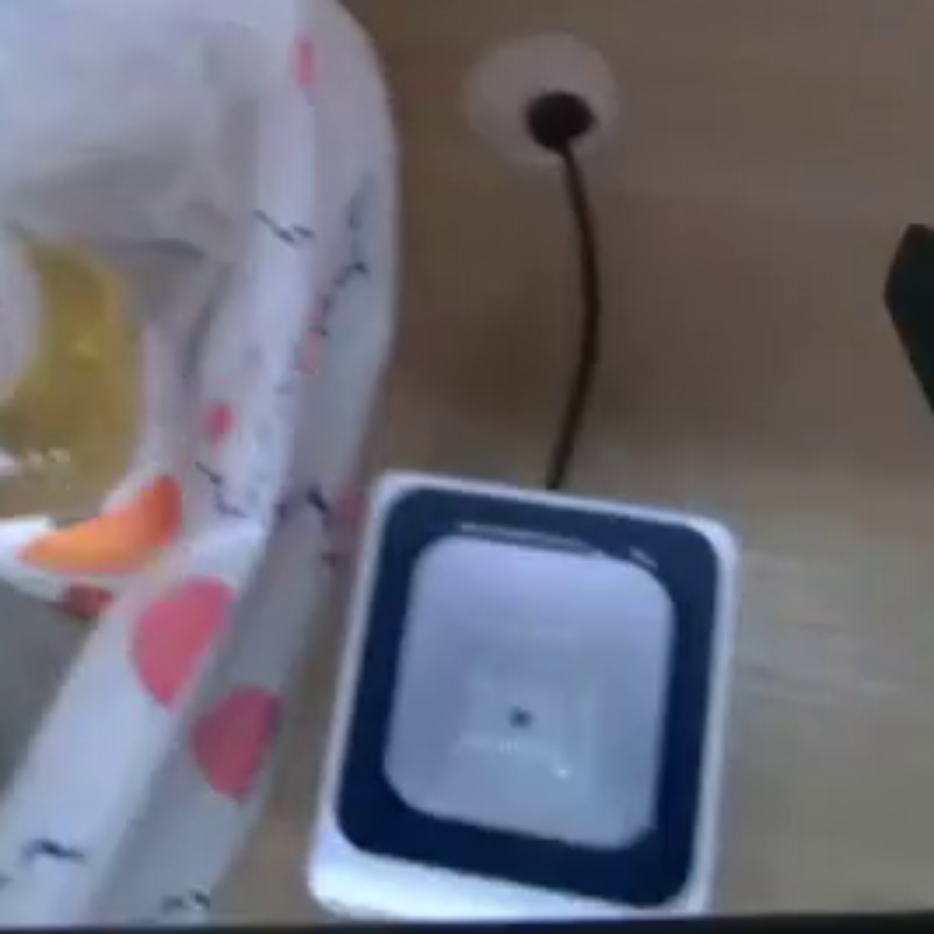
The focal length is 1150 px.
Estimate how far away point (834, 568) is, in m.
0.352
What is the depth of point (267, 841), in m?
0.328
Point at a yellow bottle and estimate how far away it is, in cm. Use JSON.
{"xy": [33, 337], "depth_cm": 23.8}
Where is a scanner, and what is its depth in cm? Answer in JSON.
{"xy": [526, 687], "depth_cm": 28.5}
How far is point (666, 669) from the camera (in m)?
0.282
